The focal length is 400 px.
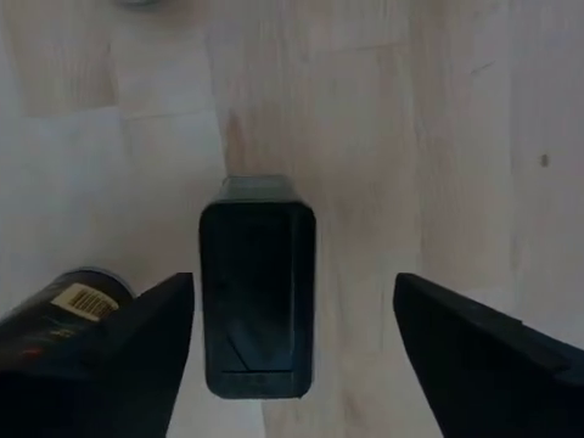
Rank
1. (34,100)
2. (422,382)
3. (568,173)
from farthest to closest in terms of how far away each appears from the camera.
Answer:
(568,173) → (34,100) → (422,382)

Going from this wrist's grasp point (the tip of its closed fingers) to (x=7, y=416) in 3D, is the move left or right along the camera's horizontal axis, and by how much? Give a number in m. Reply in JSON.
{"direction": "left", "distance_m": 0.030}

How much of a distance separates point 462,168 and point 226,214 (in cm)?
13.3

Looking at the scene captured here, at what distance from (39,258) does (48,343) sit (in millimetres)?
72

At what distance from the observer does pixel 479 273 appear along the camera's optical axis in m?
0.199

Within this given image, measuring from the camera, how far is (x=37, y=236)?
0.176 metres

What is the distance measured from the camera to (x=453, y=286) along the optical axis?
0.654 feet

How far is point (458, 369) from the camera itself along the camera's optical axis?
8.0 centimetres

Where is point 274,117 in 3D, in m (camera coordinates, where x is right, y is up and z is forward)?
(-0.008, 0.045, 0.175)

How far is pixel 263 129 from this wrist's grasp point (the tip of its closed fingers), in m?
0.090

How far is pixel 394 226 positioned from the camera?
0.624 feet

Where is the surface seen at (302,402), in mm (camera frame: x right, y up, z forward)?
(5, -95, 205)

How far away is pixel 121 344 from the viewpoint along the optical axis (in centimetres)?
6.3

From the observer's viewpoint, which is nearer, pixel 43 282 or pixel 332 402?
pixel 43 282

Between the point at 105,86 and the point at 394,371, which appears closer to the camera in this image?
the point at 105,86

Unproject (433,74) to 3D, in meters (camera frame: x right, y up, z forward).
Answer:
(0.062, 0.063, 0.178)

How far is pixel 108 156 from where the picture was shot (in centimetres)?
17.2

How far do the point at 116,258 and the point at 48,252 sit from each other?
3.3 cm

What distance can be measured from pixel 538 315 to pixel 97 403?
0.705 feet

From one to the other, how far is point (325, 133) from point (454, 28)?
7.0 centimetres

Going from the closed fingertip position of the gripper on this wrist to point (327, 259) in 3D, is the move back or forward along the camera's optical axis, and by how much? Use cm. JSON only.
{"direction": "forward", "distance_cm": 8.1}

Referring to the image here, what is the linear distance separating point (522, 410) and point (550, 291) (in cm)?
16.7

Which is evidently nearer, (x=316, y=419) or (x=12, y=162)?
(x=12, y=162)

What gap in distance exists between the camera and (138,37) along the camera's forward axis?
0.536 feet

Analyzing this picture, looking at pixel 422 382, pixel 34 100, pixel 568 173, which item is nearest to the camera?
pixel 422 382

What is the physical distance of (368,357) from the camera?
0.665ft

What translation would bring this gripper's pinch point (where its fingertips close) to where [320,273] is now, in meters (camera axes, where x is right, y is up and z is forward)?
(0.012, -0.007, 0.082)
